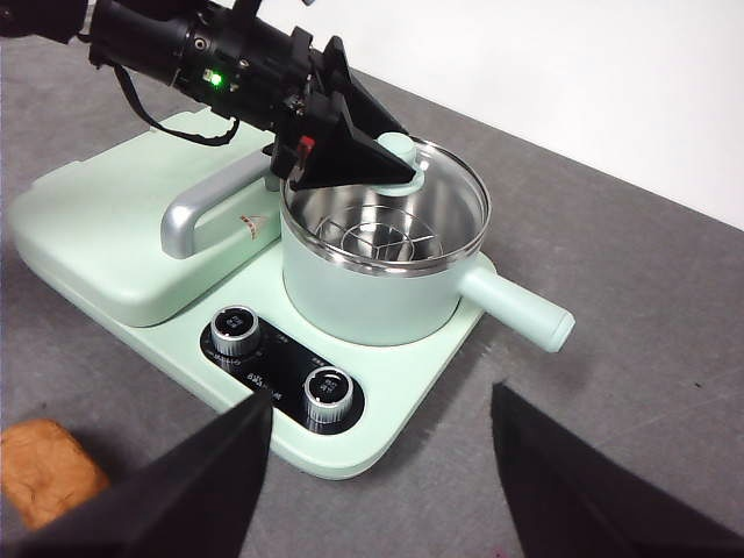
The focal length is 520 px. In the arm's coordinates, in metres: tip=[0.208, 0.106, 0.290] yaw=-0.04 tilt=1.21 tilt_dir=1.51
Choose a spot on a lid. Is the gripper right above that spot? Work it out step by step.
Lid: at (370, 231)
Spot straight below the gripper: below the image
Error right in the image ~ 0.001 m
Error up in the image ~ 0.288 m
Image right, in the arm's axes = (cos(yaw), sin(yaw)) = (cos(-0.04), sin(-0.04)) = (0.999, -0.040)
Image up, in the arm's axes = (-sin(yaw), cos(yaw)) = (0.040, 0.999)
Move = error right * image right + error up * image up = 0.001 * (0.999, -0.040) + 0.288 * (0.040, 0.999) = (0.013, 0.288) m
Goal = tip + move = (0.208, 0.106) + (0.013, 0.288) = (0.221, 0.394) m
Length of the move = sqrt(0.013**2 + 0.288**2) = 0.288 m
Lined up (within 0.02 m)? 0.288 >= 0.02, so no
